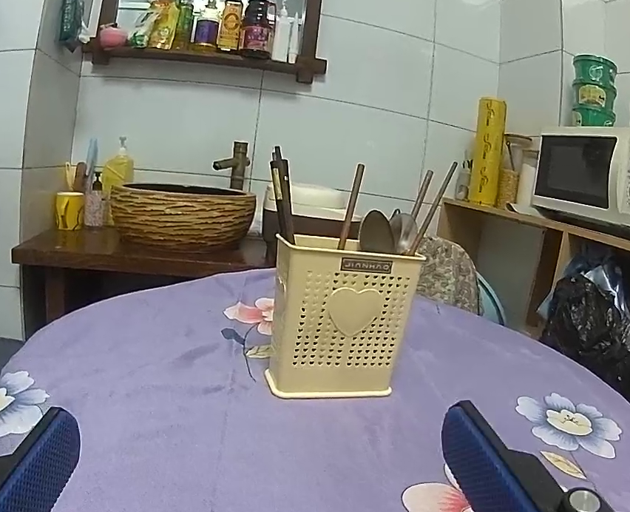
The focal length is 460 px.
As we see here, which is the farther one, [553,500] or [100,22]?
[100,22]

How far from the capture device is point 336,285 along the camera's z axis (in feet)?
1.39

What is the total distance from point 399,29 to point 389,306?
1.34 m

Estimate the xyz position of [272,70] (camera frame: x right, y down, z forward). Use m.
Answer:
(-0.125, -0.599, 1.378)

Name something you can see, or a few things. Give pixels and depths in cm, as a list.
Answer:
- cream perforated utensil holder (344, 323): 43.6 cm
- woven basin (180, 214): 99.0 cm

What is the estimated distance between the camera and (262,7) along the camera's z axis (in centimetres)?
123.1

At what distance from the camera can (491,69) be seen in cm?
155.8

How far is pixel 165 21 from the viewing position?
1.19 metres

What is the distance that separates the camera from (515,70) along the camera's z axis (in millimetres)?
1459

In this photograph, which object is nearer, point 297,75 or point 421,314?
point 421,314

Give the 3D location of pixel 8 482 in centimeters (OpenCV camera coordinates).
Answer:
(-5.9, 4.4, 6.6)

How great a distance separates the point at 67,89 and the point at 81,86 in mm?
115

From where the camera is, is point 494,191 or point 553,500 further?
point 494,191

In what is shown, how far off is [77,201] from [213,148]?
459 mm

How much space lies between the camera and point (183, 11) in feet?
3.94

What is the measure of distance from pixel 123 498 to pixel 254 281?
54.4 cm

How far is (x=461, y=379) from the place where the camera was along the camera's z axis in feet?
1.75

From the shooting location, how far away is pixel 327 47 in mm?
1409
